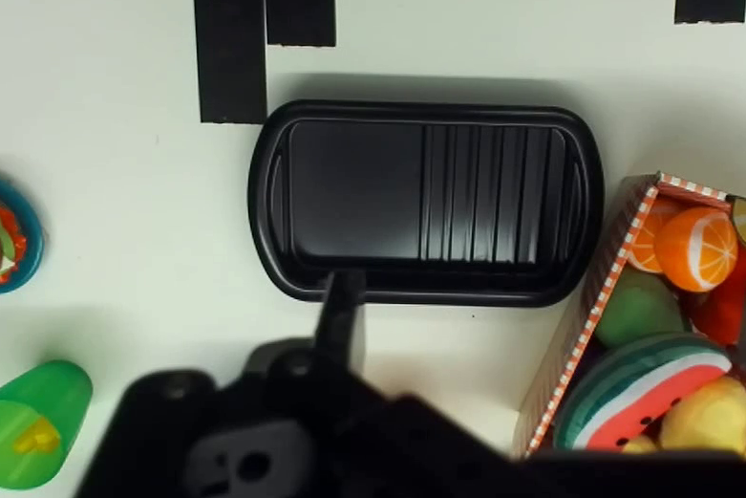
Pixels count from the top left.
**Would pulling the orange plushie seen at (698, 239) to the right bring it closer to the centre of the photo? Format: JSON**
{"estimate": "no"}

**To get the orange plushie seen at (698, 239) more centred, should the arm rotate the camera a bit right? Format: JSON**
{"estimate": "yes"}

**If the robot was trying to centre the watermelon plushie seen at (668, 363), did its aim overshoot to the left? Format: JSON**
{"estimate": "yes"}

